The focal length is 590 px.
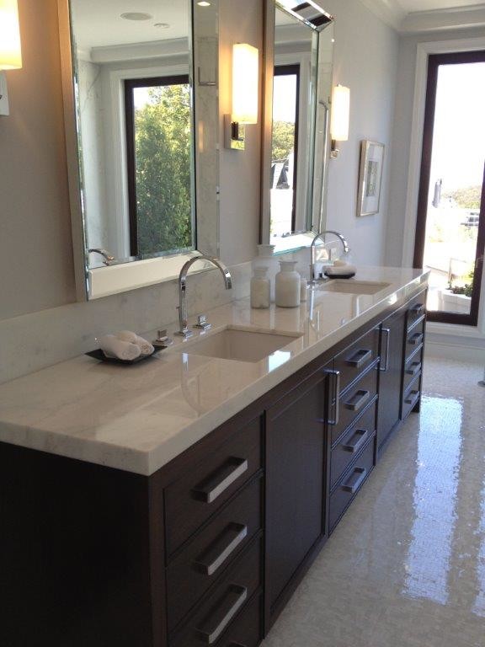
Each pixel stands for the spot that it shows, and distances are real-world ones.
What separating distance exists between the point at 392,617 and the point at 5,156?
180 cm

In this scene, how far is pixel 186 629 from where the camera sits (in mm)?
1303

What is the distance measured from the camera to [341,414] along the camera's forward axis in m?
2.25

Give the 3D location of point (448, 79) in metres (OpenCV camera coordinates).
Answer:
(1.62, -1.92, 4.68)

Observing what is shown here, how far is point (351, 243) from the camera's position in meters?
4.16

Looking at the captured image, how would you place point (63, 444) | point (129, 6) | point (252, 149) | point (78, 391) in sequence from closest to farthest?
point (63, 444) → point (78, 391) → point (129, 6) → point (252, 149)

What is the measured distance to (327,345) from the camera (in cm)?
198

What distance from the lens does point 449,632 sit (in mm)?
1869

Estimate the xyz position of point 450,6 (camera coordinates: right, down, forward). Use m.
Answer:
(1.47, -2.25, 4.22)

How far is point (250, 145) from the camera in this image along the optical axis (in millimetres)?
2641

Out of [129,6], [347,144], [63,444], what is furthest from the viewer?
[347,144]

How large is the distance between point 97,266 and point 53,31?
2.08 ft

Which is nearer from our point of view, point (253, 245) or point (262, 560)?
point (262, 560)

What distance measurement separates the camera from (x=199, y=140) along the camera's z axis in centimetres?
224

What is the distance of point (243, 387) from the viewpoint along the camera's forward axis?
146 cm

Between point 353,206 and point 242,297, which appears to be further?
point 353,206

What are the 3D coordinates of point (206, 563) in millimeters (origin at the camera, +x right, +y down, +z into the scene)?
(-80, 534, 1327)

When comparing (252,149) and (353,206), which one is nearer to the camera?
(252,149)

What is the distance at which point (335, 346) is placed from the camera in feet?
6.80

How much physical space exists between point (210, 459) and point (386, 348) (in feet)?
5.27

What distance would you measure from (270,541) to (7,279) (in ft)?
3.34

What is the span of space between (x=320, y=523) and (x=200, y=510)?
3.17 ft

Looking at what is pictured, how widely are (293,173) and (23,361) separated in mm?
1893
